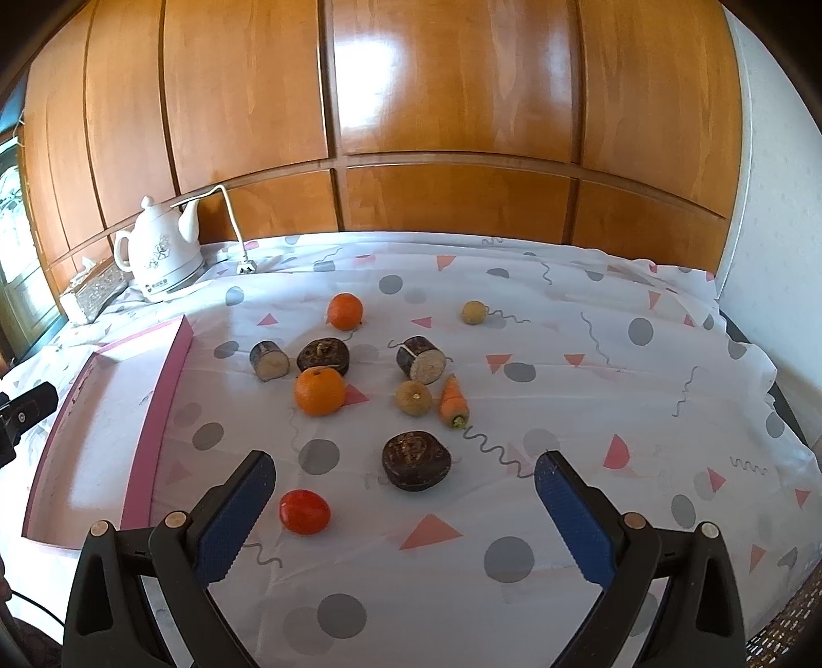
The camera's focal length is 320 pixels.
the small yellow-brown fruit at pixel 414,397 grasp width (centimetres): 3.0
deeper of the red tomato at pixel 304,512 and the tablecloth at pixel 591,319: tablecloth
camera range to the carrot at pixel 453,399 (centimetres): 23.4
